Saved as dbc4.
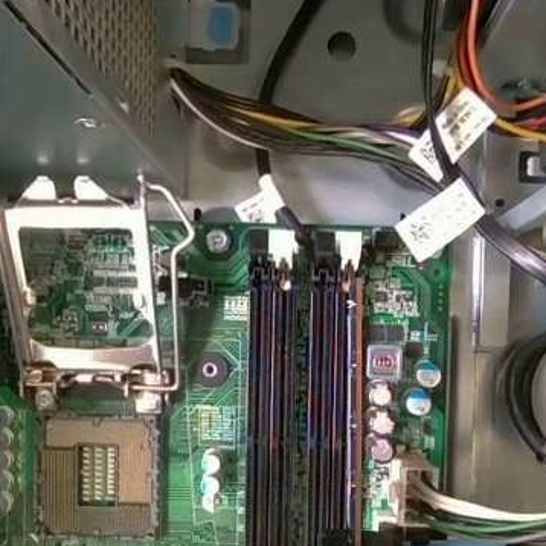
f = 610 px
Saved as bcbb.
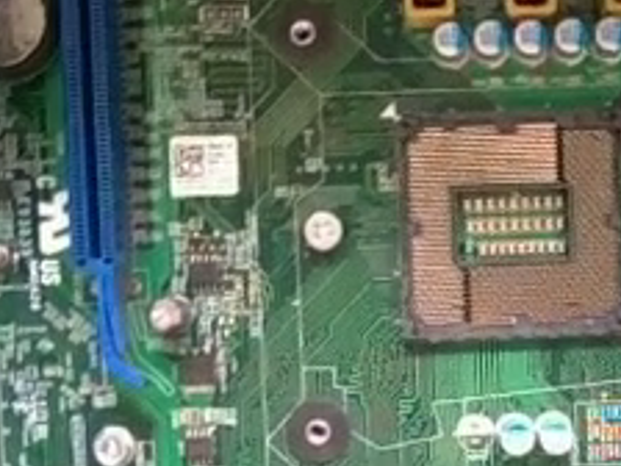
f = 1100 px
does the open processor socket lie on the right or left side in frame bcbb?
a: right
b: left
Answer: a
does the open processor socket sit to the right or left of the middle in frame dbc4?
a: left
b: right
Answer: a
